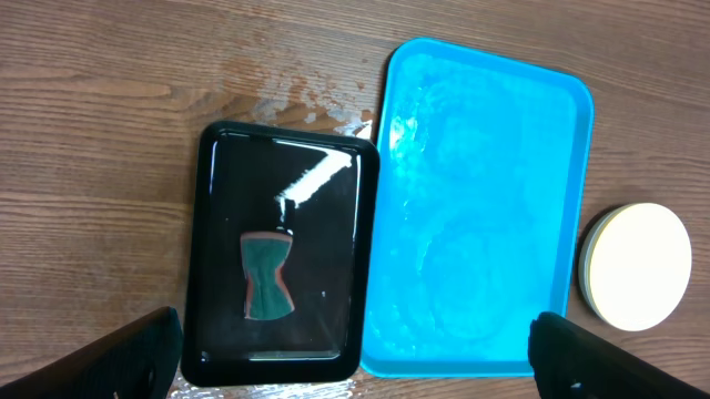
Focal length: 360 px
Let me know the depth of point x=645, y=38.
20.9 inches

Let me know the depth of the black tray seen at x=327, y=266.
16.7 inches

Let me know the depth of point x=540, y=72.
18.6 inches

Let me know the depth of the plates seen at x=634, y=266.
20.6 inches

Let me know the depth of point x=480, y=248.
18.7 inches

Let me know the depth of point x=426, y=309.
18.1 inches

